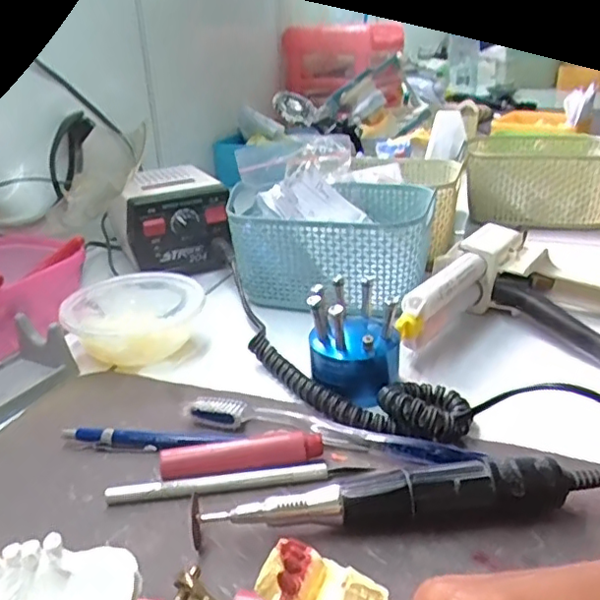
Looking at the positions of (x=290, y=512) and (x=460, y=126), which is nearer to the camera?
(x=290, y=512)

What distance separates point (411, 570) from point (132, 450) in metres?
0.170

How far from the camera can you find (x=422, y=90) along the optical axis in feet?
4.884

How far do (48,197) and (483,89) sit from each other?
4.709 ft

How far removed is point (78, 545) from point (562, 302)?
38.4 centimetres

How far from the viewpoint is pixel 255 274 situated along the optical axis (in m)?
0.511

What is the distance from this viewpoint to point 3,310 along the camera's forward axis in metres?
0.498

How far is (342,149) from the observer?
1.857 feet

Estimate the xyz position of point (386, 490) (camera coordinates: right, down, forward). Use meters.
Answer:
(0.040, 0.088, 0.284)

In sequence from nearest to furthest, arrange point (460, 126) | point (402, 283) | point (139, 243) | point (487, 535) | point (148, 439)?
point (487, 535)
point (148, 439)
point (402, 283)
point (139, 243)
point (460, 126)

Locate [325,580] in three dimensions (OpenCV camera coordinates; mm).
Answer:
(8, 85, 185)

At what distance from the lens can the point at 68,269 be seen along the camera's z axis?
49.9 centimetres

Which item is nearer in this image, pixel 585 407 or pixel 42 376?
pixel 585 407

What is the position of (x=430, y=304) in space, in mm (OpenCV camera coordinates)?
(87, 3, 411)

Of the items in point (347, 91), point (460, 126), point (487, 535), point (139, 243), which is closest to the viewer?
point (487, 535)

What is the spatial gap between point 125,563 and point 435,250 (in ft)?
1.323

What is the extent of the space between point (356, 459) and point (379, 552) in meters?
0.066

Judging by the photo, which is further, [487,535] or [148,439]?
[148,439]

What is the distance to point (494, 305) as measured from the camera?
1.579ft

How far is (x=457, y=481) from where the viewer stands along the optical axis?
284 mm

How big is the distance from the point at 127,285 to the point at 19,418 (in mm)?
142

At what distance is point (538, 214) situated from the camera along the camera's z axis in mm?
657

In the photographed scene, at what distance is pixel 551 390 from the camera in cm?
30.8
